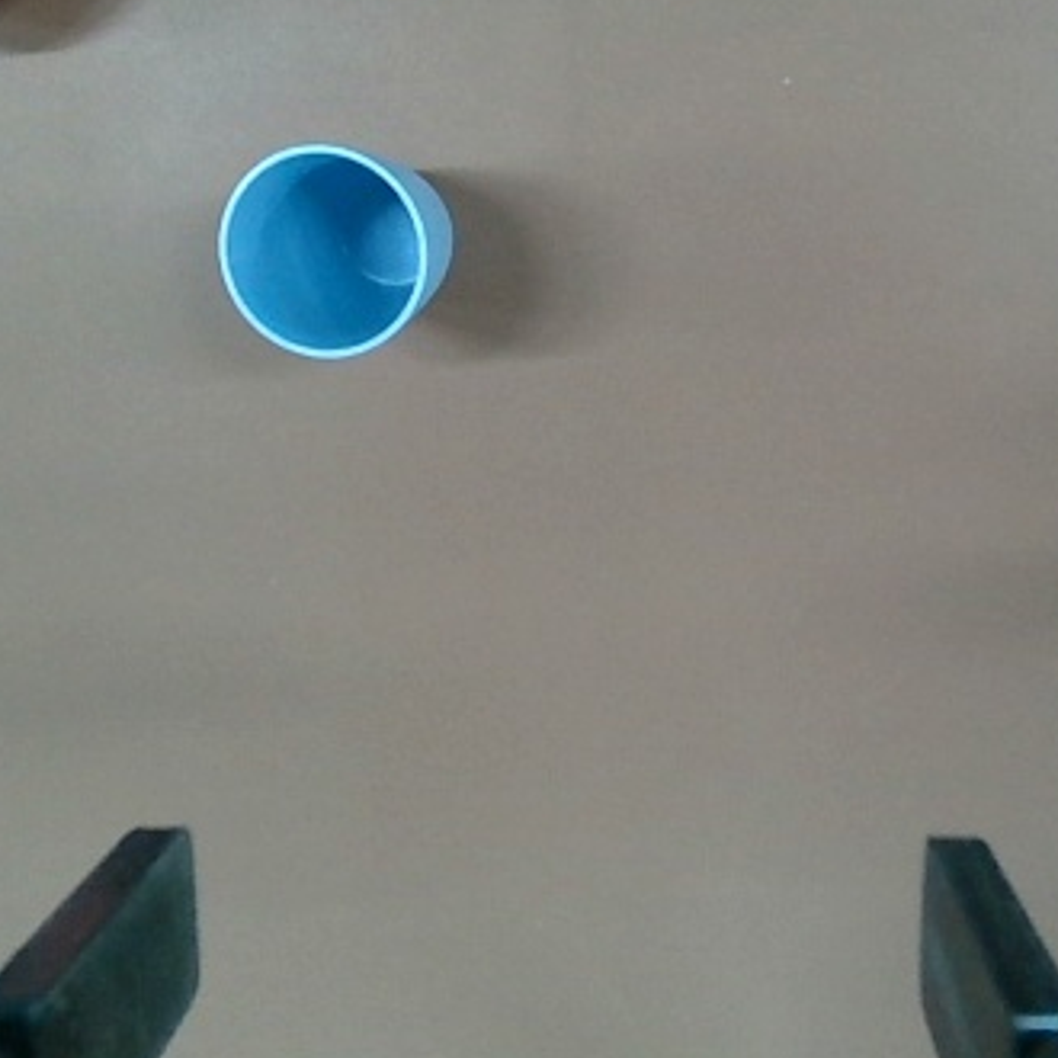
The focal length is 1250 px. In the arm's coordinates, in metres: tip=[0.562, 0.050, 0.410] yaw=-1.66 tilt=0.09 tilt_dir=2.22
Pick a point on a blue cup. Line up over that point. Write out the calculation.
Blue cup: pixel (335, 235)
Where the gripper would land: (678, 388)
Error right in the image ~ -0.151 m
Error up in the image ~ 0.072 m
Image right, in the arm's axes = (cos(yaw), sin(yaw)) = (cos(-1.66), sin(-1.66)) = (-0.089, -0.996)
Image up, in the arm's axes = (-sin(yaw), cos(yaw)) = (0.996, -0.089)
Move = error right * image right + error up * image up = -0.151 * (-0.089, -0.996) + 0.072 * (0.996, -0.089) = (0.085, 0.144) m
Target = tip + move = (0.562, 0.050) + (0.085, 0.144) = (0.647, 0.194) m
Distance to move = sqrt(0.085**2 + 0.144**2) = 0.167 m
Lined up already (within 0.02 m)? 0.167 >= 0.02, so no
